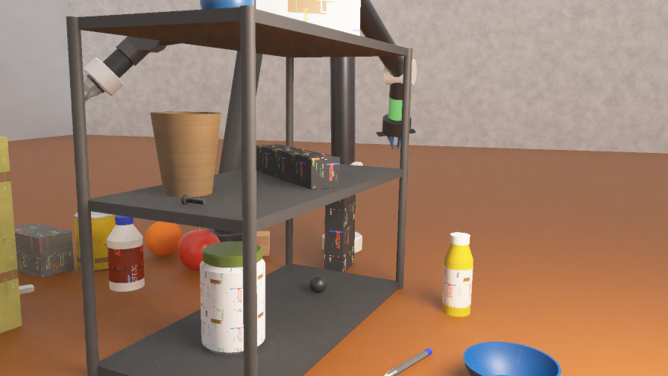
measured depth of the bolt at (188, 200): 624 millimetres
the cup at (186, 151)/the box at (299, 166) farther from lens: The box
the bottle at (458, 277) distance to camera: 870 millimetres
